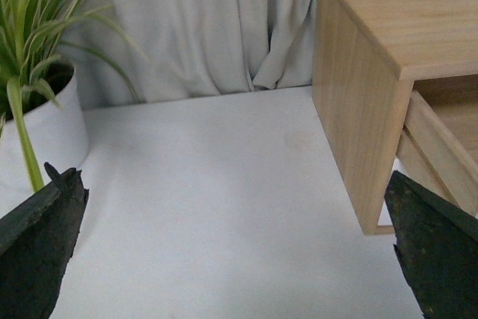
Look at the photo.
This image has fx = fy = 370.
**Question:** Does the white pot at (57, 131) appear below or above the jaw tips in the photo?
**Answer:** above

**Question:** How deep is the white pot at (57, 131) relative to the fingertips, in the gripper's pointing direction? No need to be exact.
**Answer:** 325 mm

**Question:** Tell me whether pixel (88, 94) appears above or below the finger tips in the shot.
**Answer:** above

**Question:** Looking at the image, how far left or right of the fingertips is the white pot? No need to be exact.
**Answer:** 190 mm left

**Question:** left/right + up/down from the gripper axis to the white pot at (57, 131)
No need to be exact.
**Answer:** 190 mm left, 188 mm down

